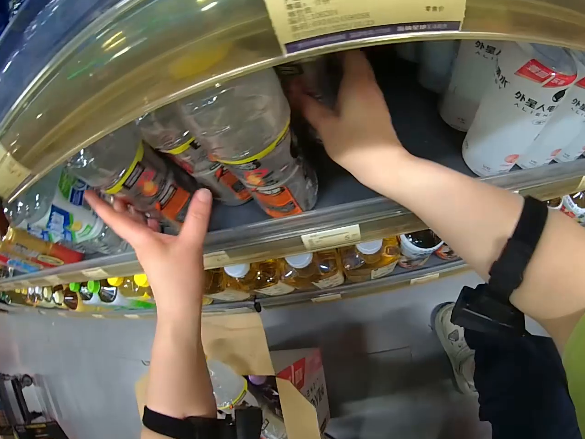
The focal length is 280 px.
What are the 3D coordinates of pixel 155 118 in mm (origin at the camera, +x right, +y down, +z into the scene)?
(-113, -81, 200)

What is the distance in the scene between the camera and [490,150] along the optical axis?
0.233m

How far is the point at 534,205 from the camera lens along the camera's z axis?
0.146 metres

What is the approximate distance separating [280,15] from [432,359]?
82.2cm

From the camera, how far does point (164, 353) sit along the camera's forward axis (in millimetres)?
203

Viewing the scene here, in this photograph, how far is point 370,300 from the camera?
73.5 centimetres

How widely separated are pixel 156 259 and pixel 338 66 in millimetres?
234

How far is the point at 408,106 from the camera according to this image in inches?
13.52

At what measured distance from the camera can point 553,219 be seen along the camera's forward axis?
0.131 m

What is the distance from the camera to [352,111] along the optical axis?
21.3 centimetres

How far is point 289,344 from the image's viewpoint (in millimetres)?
746

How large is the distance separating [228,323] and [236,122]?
356 millimetres

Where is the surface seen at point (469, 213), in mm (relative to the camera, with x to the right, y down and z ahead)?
(122, -4, 167)

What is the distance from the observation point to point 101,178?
0.692 feet

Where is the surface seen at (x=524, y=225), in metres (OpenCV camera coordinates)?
(0.156, 0.004, 0.143)
